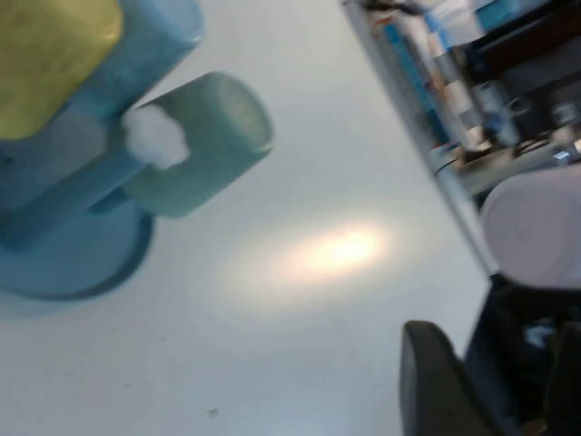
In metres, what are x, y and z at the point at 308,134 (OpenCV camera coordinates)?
(0.030, -0.128, 0.773)

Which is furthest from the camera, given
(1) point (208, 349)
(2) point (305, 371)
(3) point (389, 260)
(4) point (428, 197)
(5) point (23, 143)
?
(4) point (428, 197)

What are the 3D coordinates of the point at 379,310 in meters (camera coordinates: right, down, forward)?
(0.121, 0.112, 0.724)

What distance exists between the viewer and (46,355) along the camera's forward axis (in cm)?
34.4

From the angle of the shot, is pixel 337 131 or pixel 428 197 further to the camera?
pixel 428 197

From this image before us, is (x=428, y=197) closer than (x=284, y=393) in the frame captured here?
No

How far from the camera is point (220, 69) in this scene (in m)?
0.646

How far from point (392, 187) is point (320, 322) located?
0.427 meters

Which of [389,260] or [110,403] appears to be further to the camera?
[389,260]

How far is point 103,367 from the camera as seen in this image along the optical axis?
0.372m

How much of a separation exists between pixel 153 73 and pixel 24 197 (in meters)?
0.129

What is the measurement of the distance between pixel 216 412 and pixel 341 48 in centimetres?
78.5

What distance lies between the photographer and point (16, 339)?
334mm

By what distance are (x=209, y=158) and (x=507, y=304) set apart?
292.0 centimetres

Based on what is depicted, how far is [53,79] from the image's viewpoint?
0.816 ft

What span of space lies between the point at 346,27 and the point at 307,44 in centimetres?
24.5

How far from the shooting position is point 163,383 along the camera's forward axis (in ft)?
1.328

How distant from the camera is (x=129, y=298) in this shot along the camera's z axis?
1.353 ft

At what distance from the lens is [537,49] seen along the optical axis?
218.9cm

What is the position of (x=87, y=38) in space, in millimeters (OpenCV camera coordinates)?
(-87, -82, 243)

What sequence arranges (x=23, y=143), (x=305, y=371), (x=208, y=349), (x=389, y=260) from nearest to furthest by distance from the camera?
(x=23, y=143), (x=208, y=349), (x=305, y=371), (x=389, y=260)

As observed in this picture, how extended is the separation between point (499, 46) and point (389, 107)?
4.379 ft

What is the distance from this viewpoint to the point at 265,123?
13.57 inches
